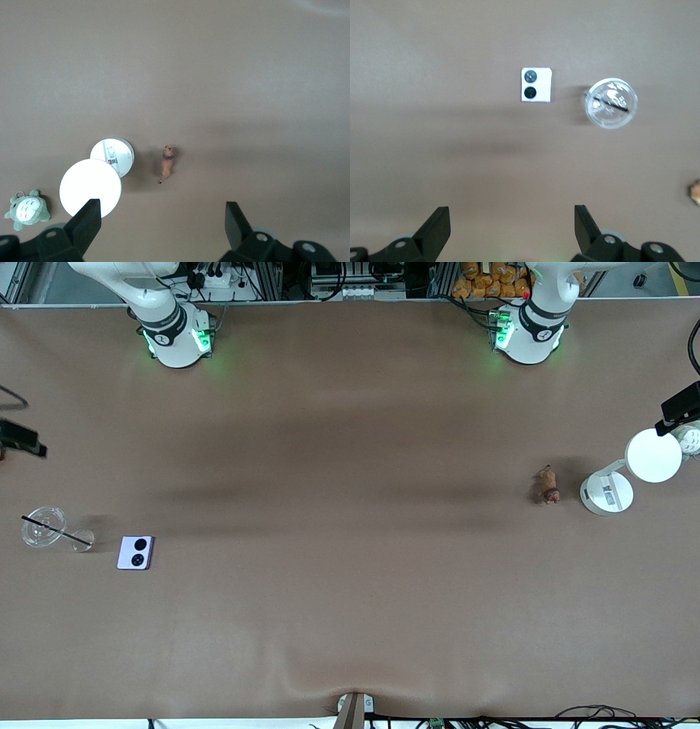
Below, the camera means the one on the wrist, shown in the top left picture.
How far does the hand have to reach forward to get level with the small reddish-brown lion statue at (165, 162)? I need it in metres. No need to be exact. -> Still 0.40 metres.
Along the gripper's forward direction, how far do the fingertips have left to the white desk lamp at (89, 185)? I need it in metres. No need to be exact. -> 0.24 metres ahead.
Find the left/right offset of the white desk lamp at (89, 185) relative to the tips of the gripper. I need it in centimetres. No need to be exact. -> Looks like 16 centimetres left.
